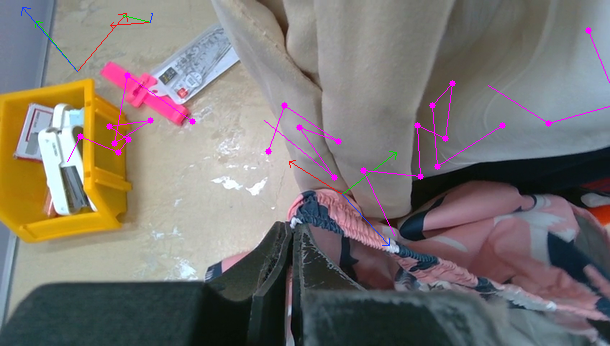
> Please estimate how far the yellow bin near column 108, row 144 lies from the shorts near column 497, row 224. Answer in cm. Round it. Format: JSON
{"result_cm": 44}
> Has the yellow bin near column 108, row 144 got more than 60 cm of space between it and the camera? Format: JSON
{"result": false}
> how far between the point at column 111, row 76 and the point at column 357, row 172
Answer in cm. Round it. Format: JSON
{"result_cm": 47}
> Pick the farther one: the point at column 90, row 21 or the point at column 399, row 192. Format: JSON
{"result": "point at column 90, row 21"}
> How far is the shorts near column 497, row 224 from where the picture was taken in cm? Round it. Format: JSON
{"result_cm": 23}
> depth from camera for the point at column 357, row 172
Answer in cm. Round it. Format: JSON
{"result_cm": 14}
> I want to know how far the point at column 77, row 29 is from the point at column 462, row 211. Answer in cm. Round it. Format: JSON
{"result_cm": 61}
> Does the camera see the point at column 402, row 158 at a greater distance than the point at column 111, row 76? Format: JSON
{"result": false}
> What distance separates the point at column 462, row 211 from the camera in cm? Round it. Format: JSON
{"result_cm": 23}
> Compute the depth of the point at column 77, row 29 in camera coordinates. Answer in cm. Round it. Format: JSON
{"result_cm": 49}
